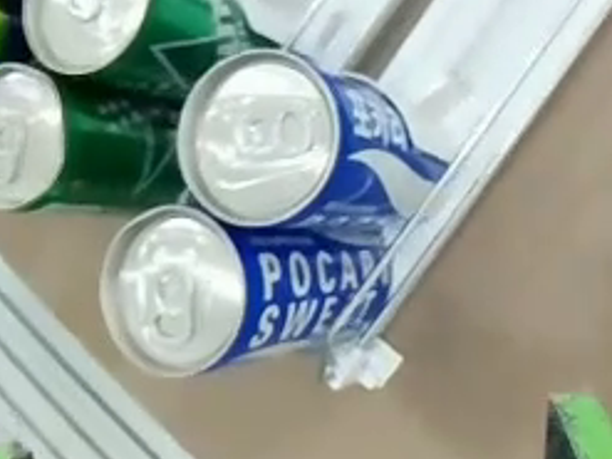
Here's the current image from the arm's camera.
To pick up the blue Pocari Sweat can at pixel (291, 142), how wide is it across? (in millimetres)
about 45 millimetres
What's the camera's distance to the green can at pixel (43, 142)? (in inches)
about 11.2 inches
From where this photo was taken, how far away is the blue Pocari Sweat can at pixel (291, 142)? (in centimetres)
about 25.5 centimetres
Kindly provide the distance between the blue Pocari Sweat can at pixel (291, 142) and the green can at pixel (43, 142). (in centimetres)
about 9.0 centimetres
